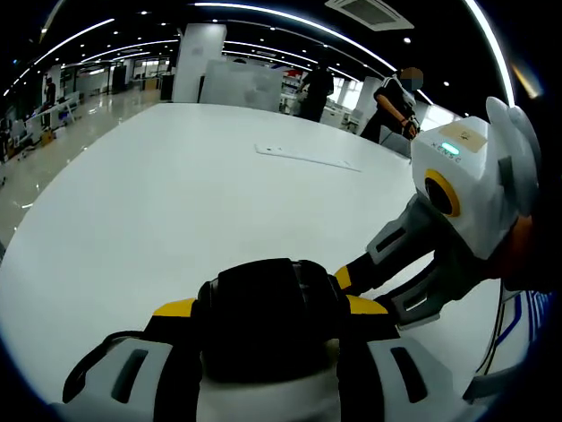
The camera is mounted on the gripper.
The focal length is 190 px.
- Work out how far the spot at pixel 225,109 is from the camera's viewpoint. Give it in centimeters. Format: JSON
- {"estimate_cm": 72.0}
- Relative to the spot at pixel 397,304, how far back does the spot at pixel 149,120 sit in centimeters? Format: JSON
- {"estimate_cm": 36.4}
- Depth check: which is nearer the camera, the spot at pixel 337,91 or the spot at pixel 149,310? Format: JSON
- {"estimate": "spot at pixel 149,310"}
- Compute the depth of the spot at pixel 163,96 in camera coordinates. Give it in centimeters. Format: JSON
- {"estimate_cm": 344.7}
